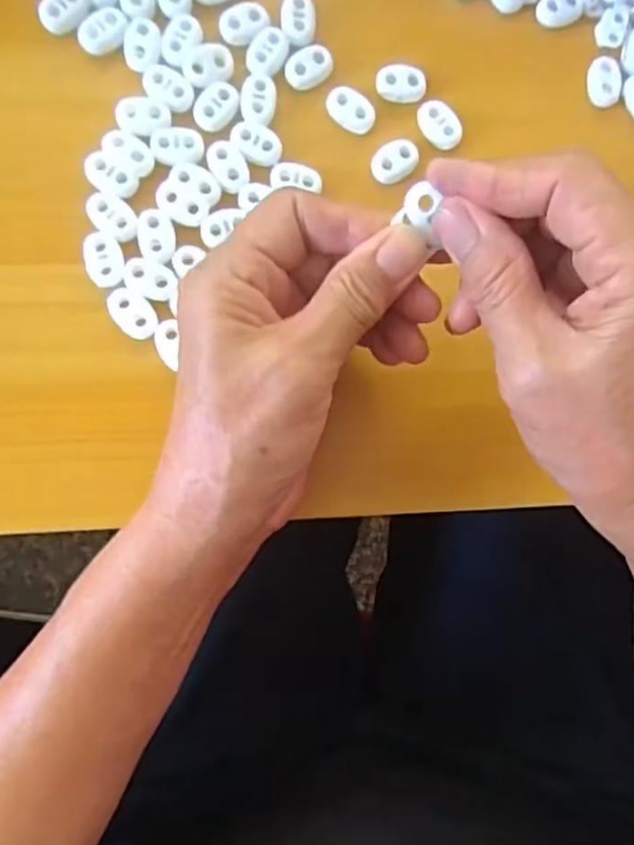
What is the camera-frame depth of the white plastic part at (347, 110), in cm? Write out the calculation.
Edge pixels: (328, 93), (373, 126)
Real size across the line of sight ≈ 2.5 cm
Size in pixels = √((373 − 328)² + (126 − 93)²) = 56 px
Focal length ≈ 670 px
Depth = focal length × real size / size in pixels = 670 × 2.5 / 56 = 29.9 cm
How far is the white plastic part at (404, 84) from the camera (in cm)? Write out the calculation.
Edge pixels: (375, 83), (426, 83)
Real size across the line of sight ≈ 2.3 cm
Size in pixels = 426 − 375 = 51 px
Depth = focal length × real size / size in pixels = 670 × 2.3 / 51 = 30.2 cm
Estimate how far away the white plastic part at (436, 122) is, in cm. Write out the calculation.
Edge pixels: (439, 100), (439, 151)
Real size across the line of sight ≈ 2.3 cm
Size in pixels = 151 − 100 = 51 px
Depth = focal length × real size / size in pixels = 670 × 2.3 / 51 = 30.2 cm
